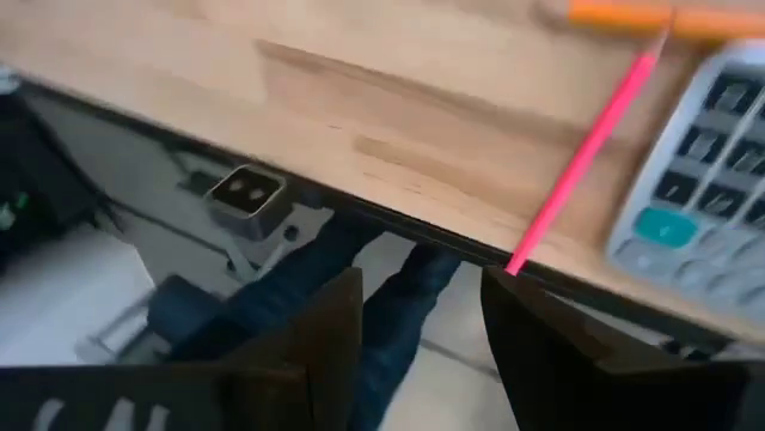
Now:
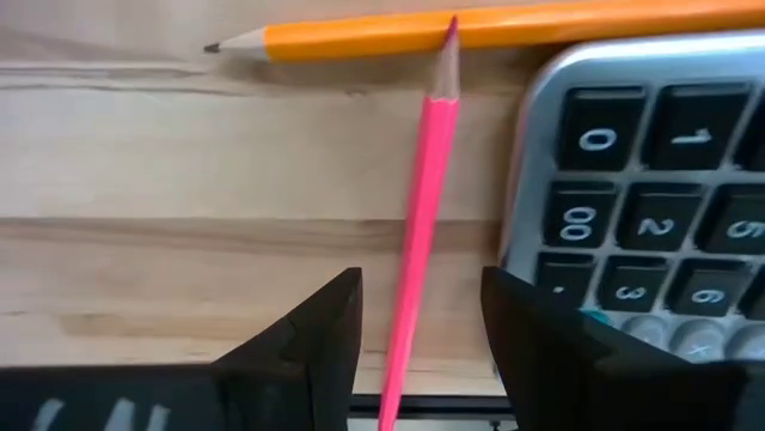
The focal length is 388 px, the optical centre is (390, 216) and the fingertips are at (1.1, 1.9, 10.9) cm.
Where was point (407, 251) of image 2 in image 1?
[581, 152]
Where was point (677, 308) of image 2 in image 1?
[753, 222]
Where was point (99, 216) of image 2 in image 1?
[417, 79]
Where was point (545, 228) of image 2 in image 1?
[676, 151]
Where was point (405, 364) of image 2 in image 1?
[543, 231]
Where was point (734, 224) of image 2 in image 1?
out of view
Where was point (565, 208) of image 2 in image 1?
[694, 140]
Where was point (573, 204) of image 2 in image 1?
[700, 137]
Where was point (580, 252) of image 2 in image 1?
[695, 169]
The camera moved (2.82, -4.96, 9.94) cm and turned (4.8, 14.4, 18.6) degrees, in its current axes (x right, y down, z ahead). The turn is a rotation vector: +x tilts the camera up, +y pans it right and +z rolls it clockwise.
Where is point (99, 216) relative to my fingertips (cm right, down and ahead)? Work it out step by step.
Same point in image 1: (417, 79)
Lens distortion: small
Without the rotation = (417, 79) rotated by (-4.8, -14.4, -18.6) degrees = (280, 125)
Disparity in x = 280 − 99 = 181 px
Pixels from centre = 280 − 390 = -110 px
Depth = (focal length × move right − pixels from centre × move ahead) / disparity = (388 × 2.82 − (-110) × 9.94) / 181 = (1094.16 − (-1093.4)) / 181 = 2187.56 / 181 = 12.1 cm
Right of the camera = (x − centre x) × depth / focal length = (99 − 390) × 12.1 / 388 = -9.1 cm
Down from the camera = (y − centre y) × depth / focal length = (216 − 216) × 12.1 / 388 = 0.0 cm
Offset = (right, down, depth) − fingertips = (-9.1, 0.0, 12.1) − (1.1, 1.9, 10.9) = (-10.2, -1.9, 1.2) cm
If I closed now, would that point be between the fingertips? no
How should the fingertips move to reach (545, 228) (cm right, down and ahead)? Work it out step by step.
Same point in image 1: (676, 151)
Lens distortion: small
Without the rotation = (676, 151) rotated by (-4.8, -14.4, -18.6) degrees = (520, 129)
Disparity in y = 129 − 228 = -99 px
Pixels from centre = 129 − 216 = -87 px
Depth = (focal length × move down − pixels from centre × move ahead) / disparity = (388 × (-4.96) − (-87) × 9.94) / (-99) = (-1924.48 − (-864.78)) / (-99) = -1059.7 / (-99) = 10.7 cm
Right of the camera = (x − centre x) × depth / focal length = (545 − 390) × 10.7 / 388 = 4.3 cm
Down from the camera = (y − centre y) × depth / focal length = (228 − 216) × 10.7 / 388 = 0.3 cm
Offset = (right, down, depth) − fingertips = (4.3, 0.3, 10.7) − (1.1, 1.9, 10.9) = (3.2, -1.6, -0.2) cm
If I closed now, would that point be between the fingertips? maybe
